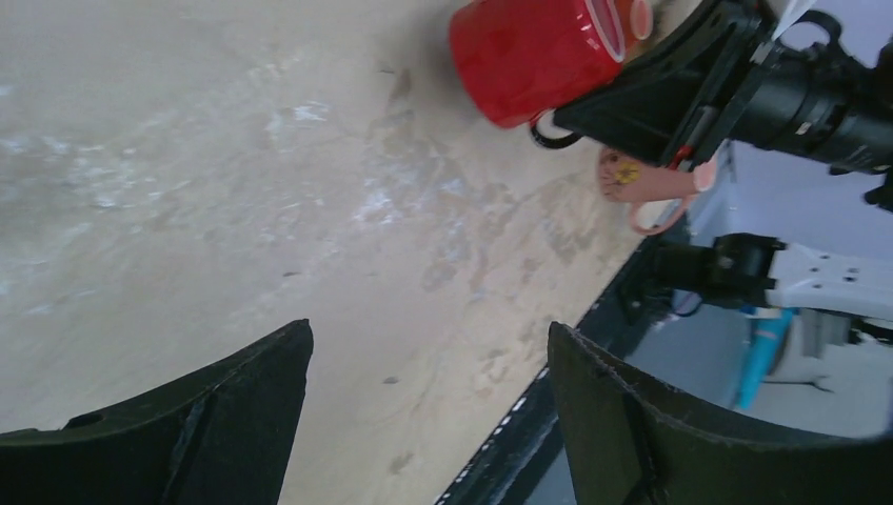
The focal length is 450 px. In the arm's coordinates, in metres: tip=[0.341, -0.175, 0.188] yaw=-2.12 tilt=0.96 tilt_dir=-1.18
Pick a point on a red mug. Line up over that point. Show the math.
Red mug: pixel (537, 49)
Spot straight below the gripper: (256, 267)
Gap right in the picture ≈ 0.127 m
Gap up in the picture ≈ 0.131 m
Picture right, in the arm's axes = (cos(yaw), sin(yaw)) = (cos(-2.12), sin(-2.12)) = (-0.522, -0.853)
Picture up, in the arm's axes = (-sin(yaw), cos(yaw)) = (0.853, -0.522)
Move = gap right × picture right + gap up × picture up = 0.127 × (-0.522, -0.853) + 0.131 × (0.853, -0.522) = (0.045, -0.177) m
New position = tip + move = (0.341, -0.175) + (0.045, -0.177) = (0.386, -0.352) m
Distance to move = √(0.045² + (-0.177)²) = 0.183 m
Lined up already (within 0.02 m)? 0.183 ≥ 0.02, so no
